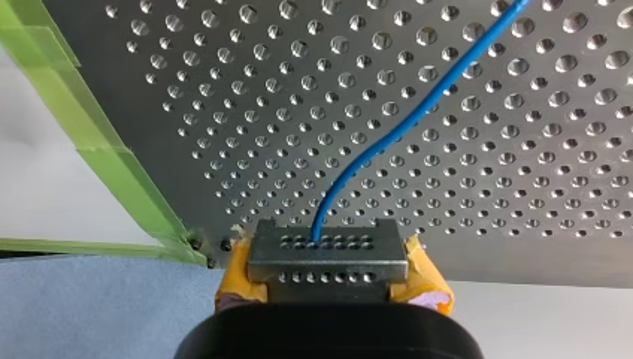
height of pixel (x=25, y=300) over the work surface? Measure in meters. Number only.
0.029
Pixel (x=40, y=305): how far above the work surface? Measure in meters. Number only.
0.030
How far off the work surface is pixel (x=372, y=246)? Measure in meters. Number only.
0.118
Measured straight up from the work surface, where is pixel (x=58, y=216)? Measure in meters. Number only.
0.000
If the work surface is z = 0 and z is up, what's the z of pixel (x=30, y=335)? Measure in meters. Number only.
0.049
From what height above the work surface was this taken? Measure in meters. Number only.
0.190
